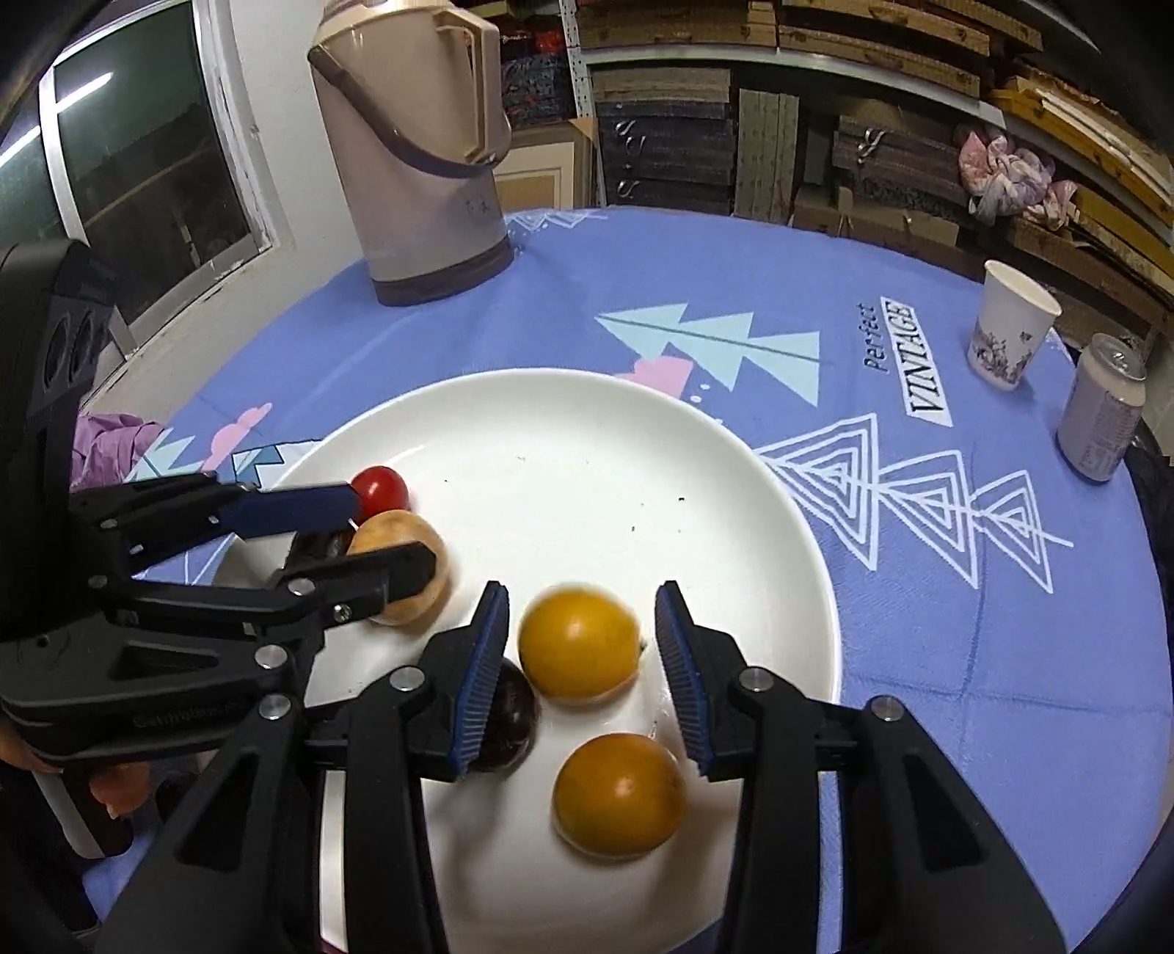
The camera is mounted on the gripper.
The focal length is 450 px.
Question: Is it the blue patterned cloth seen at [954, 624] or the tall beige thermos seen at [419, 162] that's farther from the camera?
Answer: tall beige thermos

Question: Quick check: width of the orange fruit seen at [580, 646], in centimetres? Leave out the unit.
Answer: 3.8

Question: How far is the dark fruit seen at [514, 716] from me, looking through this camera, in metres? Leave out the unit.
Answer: 0.123

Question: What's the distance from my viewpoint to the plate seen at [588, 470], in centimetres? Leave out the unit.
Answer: 20.9

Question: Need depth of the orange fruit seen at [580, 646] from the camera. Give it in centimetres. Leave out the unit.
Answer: 12.1

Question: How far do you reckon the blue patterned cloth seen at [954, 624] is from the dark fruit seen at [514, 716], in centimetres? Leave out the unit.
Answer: 18.5

